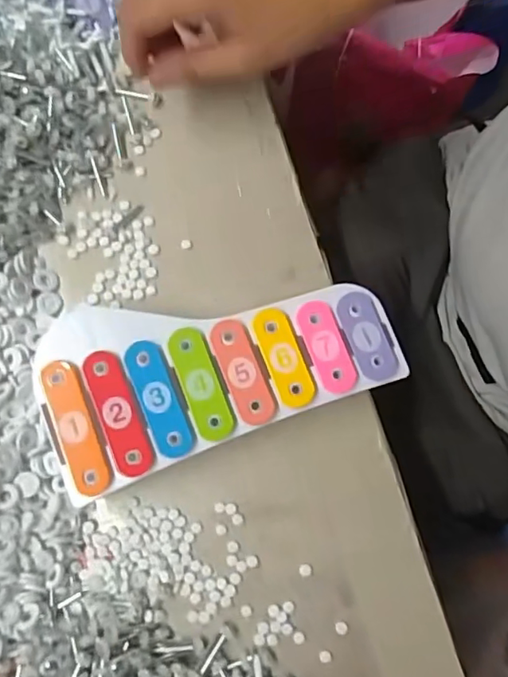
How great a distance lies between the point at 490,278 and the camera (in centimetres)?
37.3

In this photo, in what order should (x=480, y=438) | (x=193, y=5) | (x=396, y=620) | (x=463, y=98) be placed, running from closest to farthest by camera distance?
(x=193, y=5)
(x=396, y=620)
(x=480, y=438)
(x=463, y=98)

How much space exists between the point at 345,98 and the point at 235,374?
470mm

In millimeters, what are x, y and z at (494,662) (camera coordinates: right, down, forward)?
(313, 423, 709)

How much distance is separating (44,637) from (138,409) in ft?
0.506

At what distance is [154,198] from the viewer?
40.0 centimetres

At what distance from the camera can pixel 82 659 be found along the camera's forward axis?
332mm

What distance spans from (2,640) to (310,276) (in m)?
0.309

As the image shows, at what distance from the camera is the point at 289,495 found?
370 millimetres

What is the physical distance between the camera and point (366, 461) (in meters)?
0.374

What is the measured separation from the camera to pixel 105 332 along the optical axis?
0.348m

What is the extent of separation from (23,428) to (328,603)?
0.760 feet

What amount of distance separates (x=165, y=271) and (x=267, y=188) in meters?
0.097

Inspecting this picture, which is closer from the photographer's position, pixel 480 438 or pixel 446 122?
pixel 480 438

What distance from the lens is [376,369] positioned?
346 millimetres

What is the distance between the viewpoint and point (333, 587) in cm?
36.1

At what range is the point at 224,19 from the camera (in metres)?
0.322

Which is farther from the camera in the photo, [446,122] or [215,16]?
[446,122]

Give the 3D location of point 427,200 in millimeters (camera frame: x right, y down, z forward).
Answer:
(151, -120, 472)

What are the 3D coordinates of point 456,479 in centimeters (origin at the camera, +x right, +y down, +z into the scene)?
(16.6, 11.6, 44.5)

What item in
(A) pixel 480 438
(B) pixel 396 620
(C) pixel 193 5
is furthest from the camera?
(A) pixel 480 438

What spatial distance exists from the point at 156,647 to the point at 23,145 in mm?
343

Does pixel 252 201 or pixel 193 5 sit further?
pixel 252 201
